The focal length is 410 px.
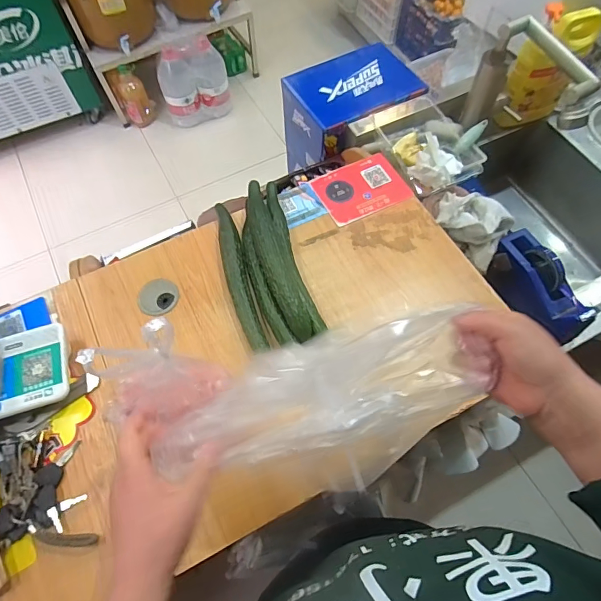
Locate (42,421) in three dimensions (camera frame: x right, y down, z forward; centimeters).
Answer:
(-36.3, 17.0, 56.3)

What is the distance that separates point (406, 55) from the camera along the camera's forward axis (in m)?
1.97

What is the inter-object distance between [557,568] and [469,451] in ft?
1.75

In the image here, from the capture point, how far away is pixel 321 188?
29.91 inches

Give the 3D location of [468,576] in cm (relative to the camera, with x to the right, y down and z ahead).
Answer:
(10.8, 17.9, 26.0)

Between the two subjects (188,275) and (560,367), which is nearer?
(560,367)

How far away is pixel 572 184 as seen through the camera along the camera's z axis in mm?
1021

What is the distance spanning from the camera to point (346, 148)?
891 mm

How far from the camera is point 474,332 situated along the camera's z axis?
38.6 cm

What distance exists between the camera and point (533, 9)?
86.1cm

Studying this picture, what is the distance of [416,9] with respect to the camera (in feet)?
5.86

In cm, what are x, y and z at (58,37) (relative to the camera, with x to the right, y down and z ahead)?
(-101.7, -110.0, 172.8)

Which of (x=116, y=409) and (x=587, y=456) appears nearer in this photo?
(x=587, y=456)

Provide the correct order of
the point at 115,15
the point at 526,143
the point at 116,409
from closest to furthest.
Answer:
1. the point at 116,409
2. the point at 526,143
3. the point at 115,15

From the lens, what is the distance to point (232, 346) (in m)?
0.62

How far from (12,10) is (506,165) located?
189.1 centimetres

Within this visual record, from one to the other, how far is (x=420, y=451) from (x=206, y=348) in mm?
403

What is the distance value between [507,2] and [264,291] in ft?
2.80

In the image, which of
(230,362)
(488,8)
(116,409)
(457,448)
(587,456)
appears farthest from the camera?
(488,8)

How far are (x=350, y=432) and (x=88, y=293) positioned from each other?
1.649 feet

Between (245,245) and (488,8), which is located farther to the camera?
(488,8)

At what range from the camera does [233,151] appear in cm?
190.6

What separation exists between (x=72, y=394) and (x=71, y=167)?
178.0 centimetres
